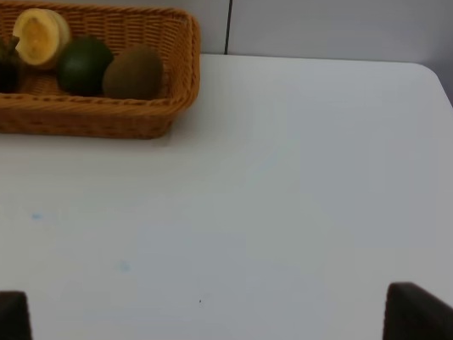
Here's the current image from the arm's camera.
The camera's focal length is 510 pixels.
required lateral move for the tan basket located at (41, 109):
left
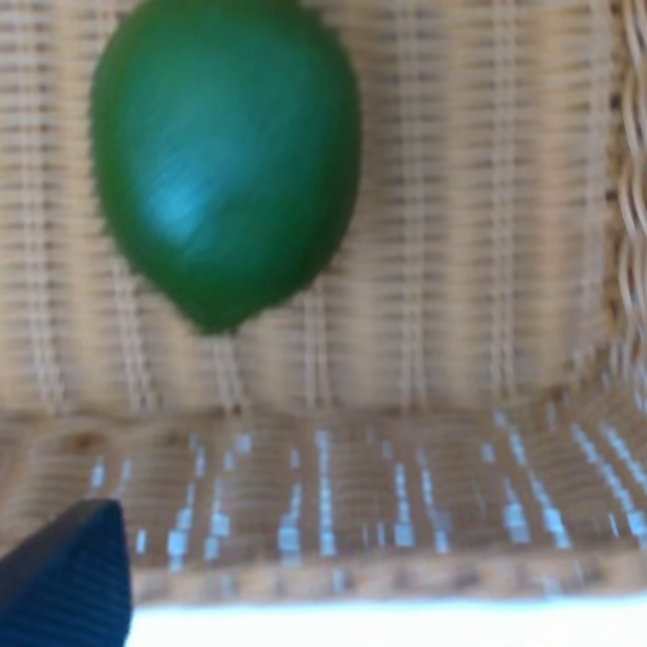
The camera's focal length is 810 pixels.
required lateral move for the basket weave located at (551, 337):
right
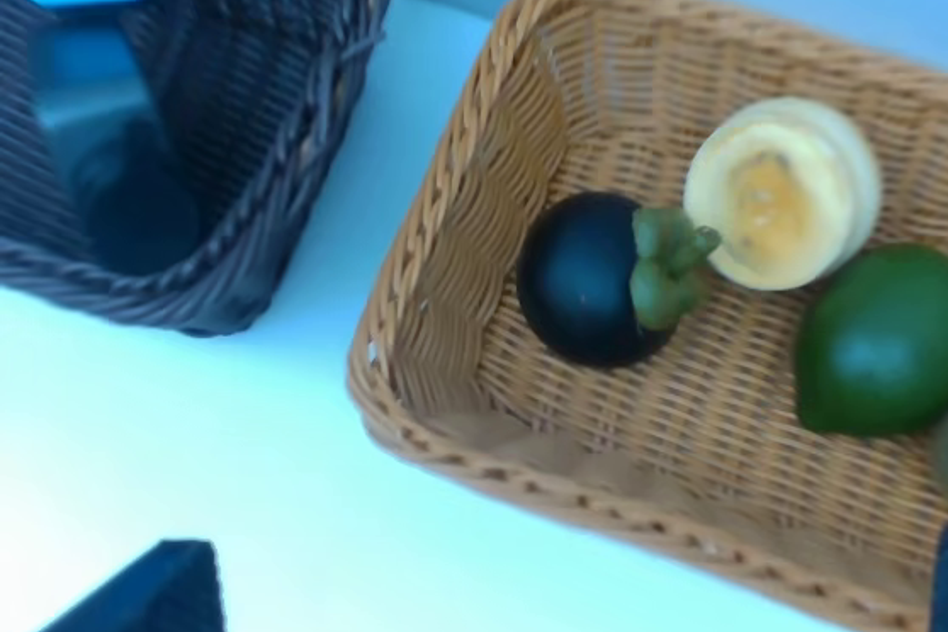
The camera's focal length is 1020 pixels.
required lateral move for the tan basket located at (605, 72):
right
